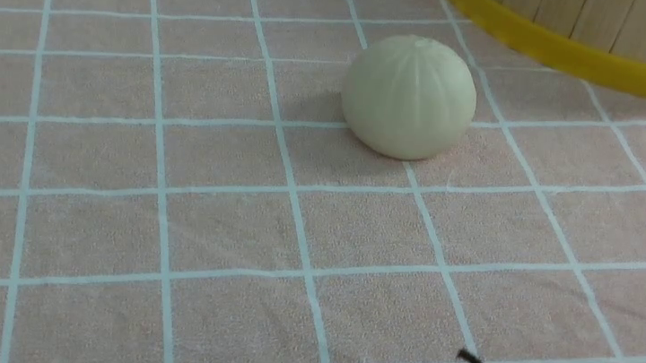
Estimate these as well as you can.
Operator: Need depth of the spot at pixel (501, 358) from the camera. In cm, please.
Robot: 25.8 cm
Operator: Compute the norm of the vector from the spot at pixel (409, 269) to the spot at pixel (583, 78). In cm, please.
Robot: 15.2 cm
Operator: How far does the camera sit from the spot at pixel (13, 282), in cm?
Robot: 24.9 cm
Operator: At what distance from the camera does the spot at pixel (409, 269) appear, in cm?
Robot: 28.0 cm
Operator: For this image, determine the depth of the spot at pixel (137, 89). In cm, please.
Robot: 33.0 cm
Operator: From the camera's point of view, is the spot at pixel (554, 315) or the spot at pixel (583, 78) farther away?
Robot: The spot at pixel (583, 78)
